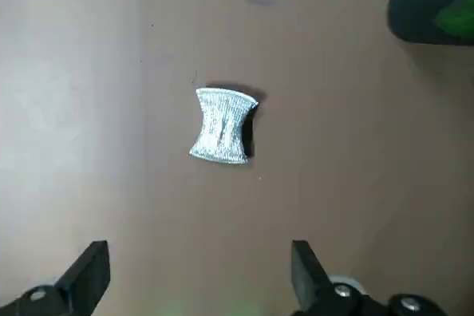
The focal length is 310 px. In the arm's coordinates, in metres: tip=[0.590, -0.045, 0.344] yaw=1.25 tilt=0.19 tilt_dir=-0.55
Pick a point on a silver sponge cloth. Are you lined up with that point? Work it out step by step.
Silver sponge cloth: pixel (224, 106)
Going straight down, the gripper lands at: (223, 107)
Error right in the picture ~ 0.001 m
Error up in the picture ~ 0.001 m
Picture right, in the arm's axes = (cos(yaw), sin(yaw)) = (cos(1.25), sin(1.25)) = (0.315, 0.949)
Picture up, in the arm's axes = (-sin(yaw), cos(yaw)) = (-0.949, 0.315)
Move = error right * picture right + error up * picture up = 0.001 * (0.315, 0.949) + 0.001 * (-0.949, 0.315) = (-0.001, 0.001) m
Goal = tip + move = (0.590, -0.045) + (-0.001, 0.001) = (0.589, -0.044) m
Length of the move = sqrt((-0.001)**2 + 0.001**2) = 0.001 m
Lined up (within 0.02 m)? 0.001 < 0.02, so yes
